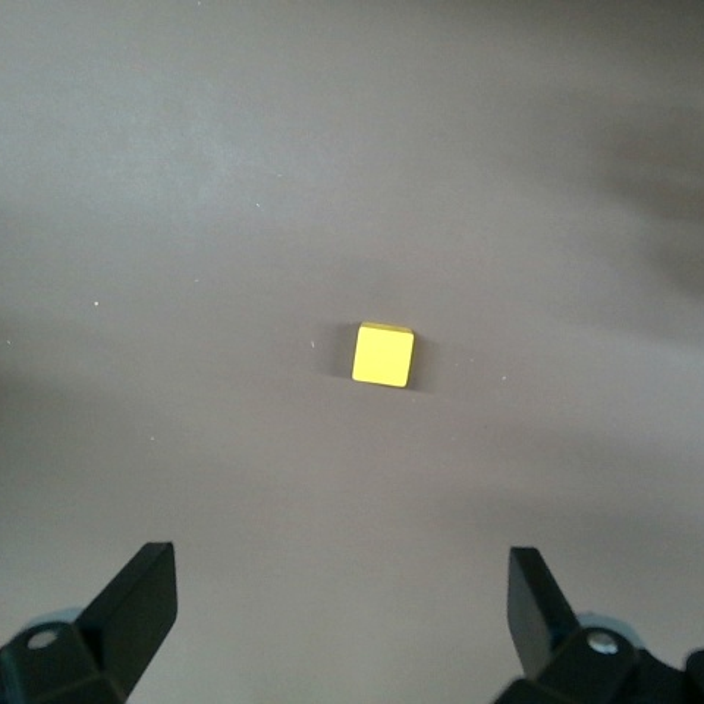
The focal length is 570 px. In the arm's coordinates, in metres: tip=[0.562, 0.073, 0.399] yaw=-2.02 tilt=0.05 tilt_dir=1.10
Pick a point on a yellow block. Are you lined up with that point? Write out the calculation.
Yellow block: at (386, 345)
Going straight down, the gripper lands at: (388, 374)
Gap right in the picture ≈ -0.001 m
Gap up in the picture ≈ 0.027 m
Picture right, in the arm's axes = (cos(yaw), sin(yaw)) = (cos(-2.02), sin(-2.02)) = (-0.434, -0.901)
Picture up, in the arm's axes = (-sin(yaw), cos(yaw)) = (0.901, -0.434)
Move = gap right · picture right + gap up · picture up = -0.001 · (-0.434, -0.901) + 0.027 · (0.901, -0.434) = (0.025, -0.011) m
Goal = tip + move = (0.562, 0.073) + (0.025, -0.011) = (0.587, 0.062) m
Distance to move = √(0.025² + (-0.011)²) = 0.027 m
Lined up (within 0.02 m)? 0.027 ≥ 0.02, so no
